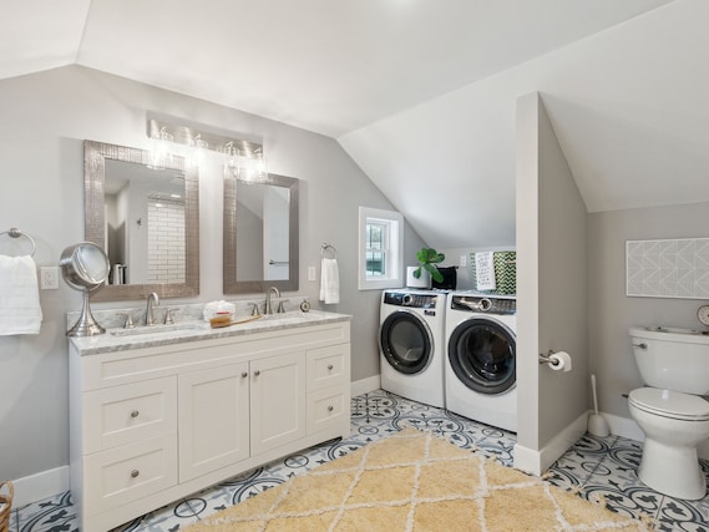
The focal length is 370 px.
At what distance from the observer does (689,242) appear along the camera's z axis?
2.36 m

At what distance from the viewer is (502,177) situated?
9.05 ft

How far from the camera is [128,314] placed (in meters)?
2.12

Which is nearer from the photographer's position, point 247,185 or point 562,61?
point 562,61

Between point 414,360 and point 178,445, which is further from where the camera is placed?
point 414,360

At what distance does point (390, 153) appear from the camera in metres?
3.09

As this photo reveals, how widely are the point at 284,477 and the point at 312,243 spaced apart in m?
1.66

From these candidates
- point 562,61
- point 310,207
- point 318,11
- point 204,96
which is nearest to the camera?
point 318,11

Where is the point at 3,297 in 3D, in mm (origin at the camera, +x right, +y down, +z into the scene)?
(-1624, 144, 1704)

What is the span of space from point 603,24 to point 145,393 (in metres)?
2.69

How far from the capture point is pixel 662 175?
2.28 m

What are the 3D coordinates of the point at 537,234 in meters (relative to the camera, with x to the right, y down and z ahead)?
(1.01, -0.17, 2.07)

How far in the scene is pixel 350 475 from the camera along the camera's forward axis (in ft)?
6.88

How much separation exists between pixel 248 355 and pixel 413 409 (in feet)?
5.27

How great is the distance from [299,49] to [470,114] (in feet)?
3.90

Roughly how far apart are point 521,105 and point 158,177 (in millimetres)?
2196

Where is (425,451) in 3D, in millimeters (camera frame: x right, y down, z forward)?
(446, 1170, 2365)

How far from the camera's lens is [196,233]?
239cm

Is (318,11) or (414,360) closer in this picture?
(318,11)

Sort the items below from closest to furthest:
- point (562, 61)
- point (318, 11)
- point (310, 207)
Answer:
point (318, 11) → point (562, 61) → point (310, 207)

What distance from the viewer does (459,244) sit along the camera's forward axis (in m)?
3.69

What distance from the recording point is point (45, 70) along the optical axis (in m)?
1.90

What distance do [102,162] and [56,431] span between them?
1.45 m
